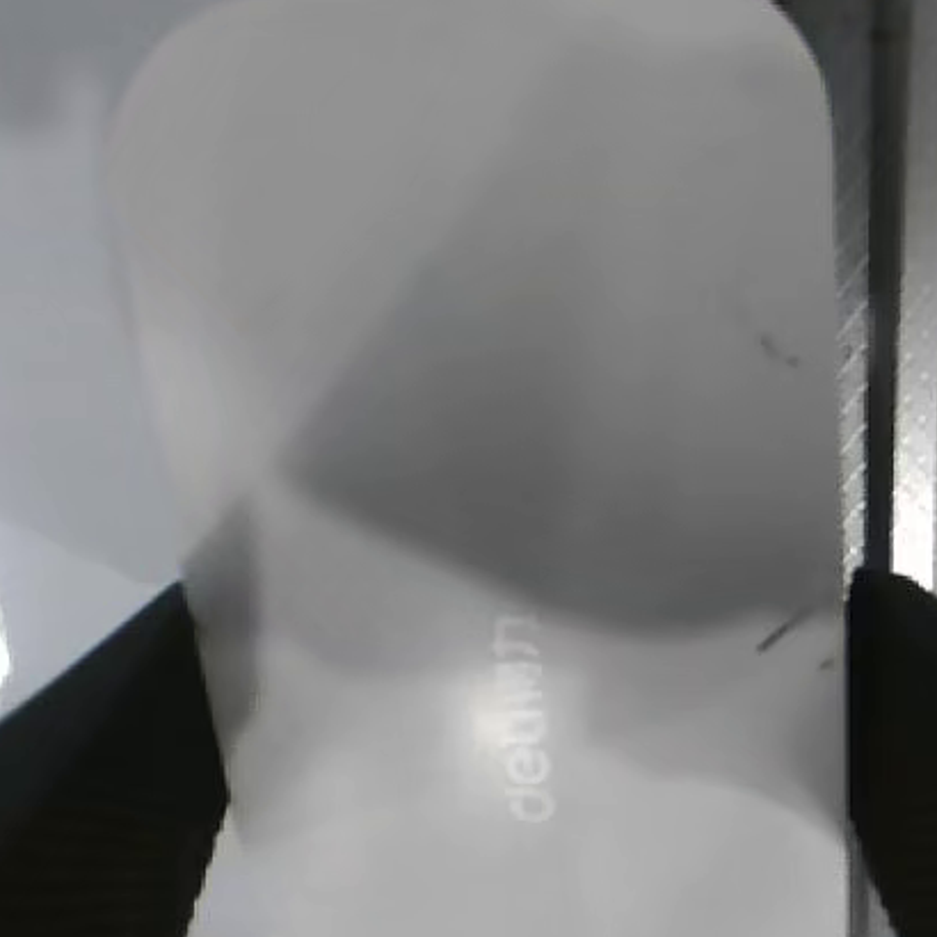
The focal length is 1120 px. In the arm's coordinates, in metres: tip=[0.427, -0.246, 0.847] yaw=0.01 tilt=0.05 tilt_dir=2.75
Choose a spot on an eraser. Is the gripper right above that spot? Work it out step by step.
Eraser: pixel (494, 481)
Where the gripper would land: (536, 648)
Gap right in the picture ~ -0.004 m
Gap up in the picture ~ 0.025 m
Picture right, in the arm's axes = (cos(yaw), sin(yaw)) = (cos(0.01), sin(0.01)) = (1.000, 0.010)
Picture up, in the arm's axes = (-sin(yaw), cos(yaw)) = (-0.010, 1.000)
Move = gap right * picture right + gap up * picture up = -0.004 * (1.000, 0.010) + 0.025 * (-0.010, 1.000) = (-0.004, 0.025) m
New position = tip + move = (0.427, -0.246) + (-0.004, 0.025) = (0.423, -0.221) m
Distance to move = sqrt((-0.004)**2 + 0.025**2) = 0.025 m
Lined up (within 0.02 m)? 0.025 >= 0.02, so no
